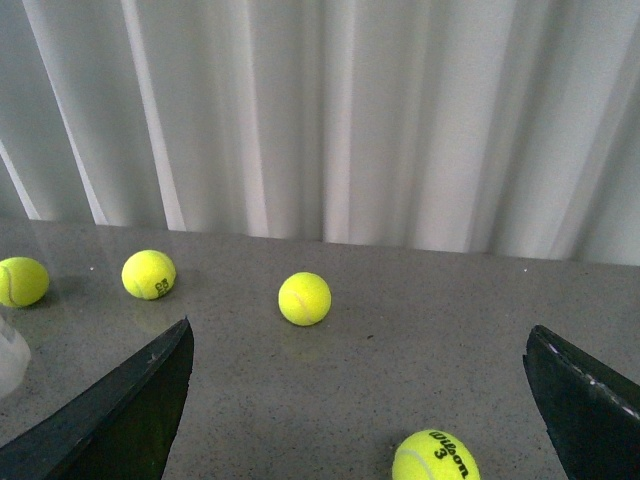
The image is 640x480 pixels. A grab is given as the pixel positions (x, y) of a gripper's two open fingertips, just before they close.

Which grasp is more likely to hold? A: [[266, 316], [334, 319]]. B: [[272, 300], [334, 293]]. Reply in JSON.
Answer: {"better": "B", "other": "slips"}

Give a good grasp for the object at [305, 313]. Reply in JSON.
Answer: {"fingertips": [[272, 308], [337, 294]]}

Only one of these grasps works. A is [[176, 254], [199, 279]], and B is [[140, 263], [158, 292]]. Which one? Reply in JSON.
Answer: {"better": "B", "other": "misses"}

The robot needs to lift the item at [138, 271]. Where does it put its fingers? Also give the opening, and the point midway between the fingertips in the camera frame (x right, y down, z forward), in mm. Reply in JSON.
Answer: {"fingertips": [[119, 285], [178, 264]], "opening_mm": 86, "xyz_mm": [-244, 42, 568]}

